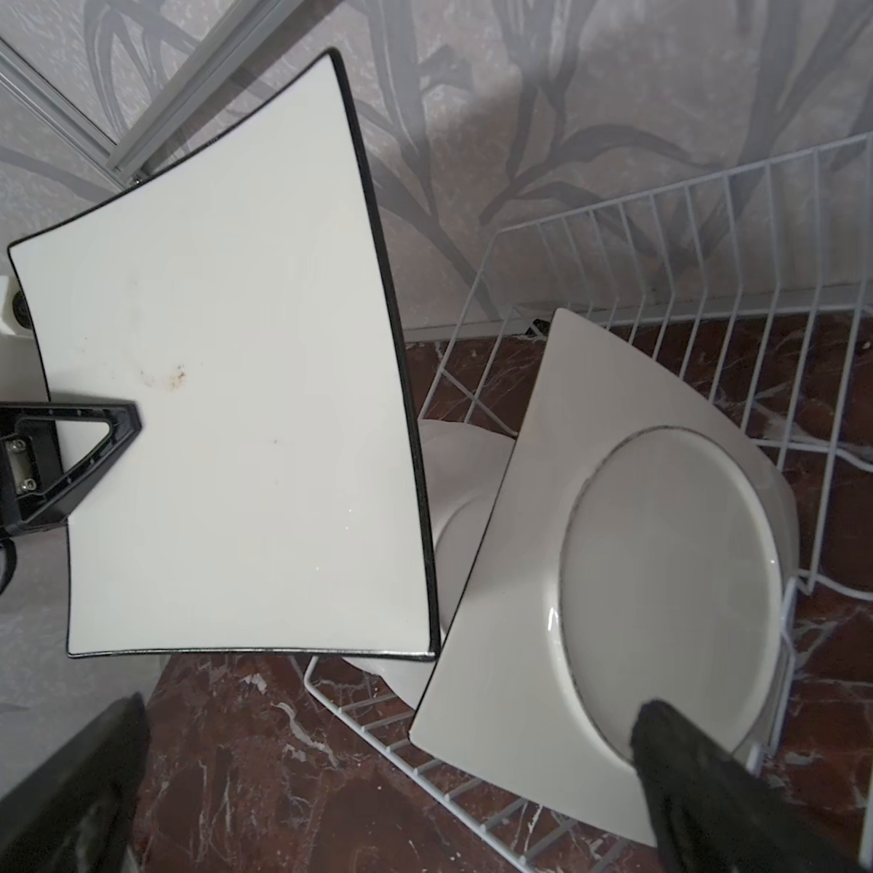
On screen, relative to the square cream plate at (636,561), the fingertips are lower.
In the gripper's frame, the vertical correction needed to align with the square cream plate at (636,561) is 0.07 meters down.
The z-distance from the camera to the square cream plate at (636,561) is 0.24 meters.
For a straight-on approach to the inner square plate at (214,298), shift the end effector 0.07 meters to the left and 0.04 meters up.
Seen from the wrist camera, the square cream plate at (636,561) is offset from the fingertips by 0.12 meters to the right.
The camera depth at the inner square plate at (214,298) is 0.23 meters.
